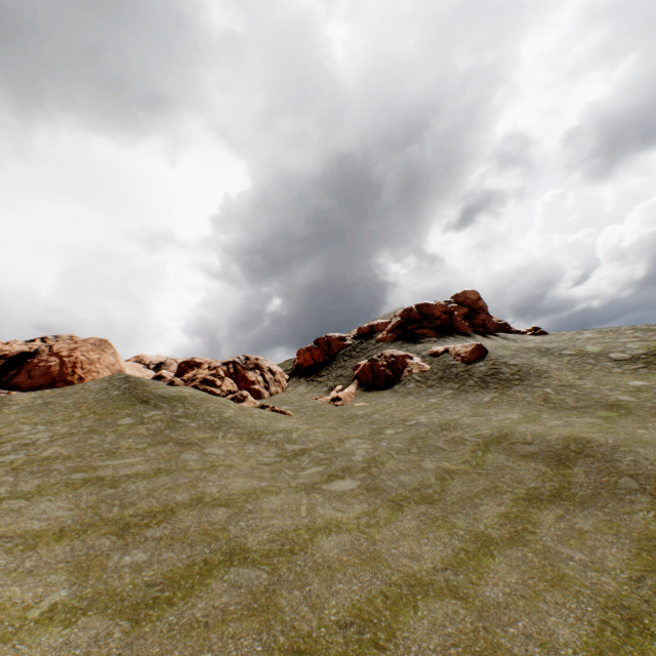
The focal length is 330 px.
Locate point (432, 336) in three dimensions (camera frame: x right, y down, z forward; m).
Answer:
(11.76, 0.98, 37.06)

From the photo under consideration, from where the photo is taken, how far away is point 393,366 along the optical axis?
1235 inches

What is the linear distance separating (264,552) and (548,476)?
10604 millimetres

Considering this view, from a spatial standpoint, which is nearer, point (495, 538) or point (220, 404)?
point (495, 538)

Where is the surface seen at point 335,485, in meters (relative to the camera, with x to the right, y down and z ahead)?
(0.32, 6.46, 13.47)

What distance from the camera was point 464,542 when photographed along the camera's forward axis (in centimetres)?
951

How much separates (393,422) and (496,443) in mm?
6719

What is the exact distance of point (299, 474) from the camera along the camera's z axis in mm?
14438

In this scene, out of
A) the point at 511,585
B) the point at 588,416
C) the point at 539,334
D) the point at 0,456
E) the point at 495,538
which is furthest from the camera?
the point at 539,334

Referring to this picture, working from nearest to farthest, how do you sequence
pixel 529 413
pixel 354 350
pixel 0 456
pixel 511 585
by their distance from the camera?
1. pixel 511 585
2. pixel 0 456
3. pixel 529 413
4. pixel 354 350

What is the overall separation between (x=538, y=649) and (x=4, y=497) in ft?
50.4

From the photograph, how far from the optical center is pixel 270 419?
2234 centimetres

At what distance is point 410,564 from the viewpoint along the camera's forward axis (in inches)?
339

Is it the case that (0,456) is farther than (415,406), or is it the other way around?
(415,406)

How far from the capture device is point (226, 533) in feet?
31.6

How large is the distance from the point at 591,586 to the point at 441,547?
11.1ft

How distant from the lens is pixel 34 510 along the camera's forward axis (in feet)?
33.7

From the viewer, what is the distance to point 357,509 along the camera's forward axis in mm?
11578

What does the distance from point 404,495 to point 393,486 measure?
759 mm

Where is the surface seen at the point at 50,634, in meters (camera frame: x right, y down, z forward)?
(-5.26, 5.82, 6.22)

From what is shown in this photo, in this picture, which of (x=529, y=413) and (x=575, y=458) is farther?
(x=529, y=413)

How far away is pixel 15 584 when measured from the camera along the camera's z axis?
724cm

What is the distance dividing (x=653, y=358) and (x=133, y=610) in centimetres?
3330
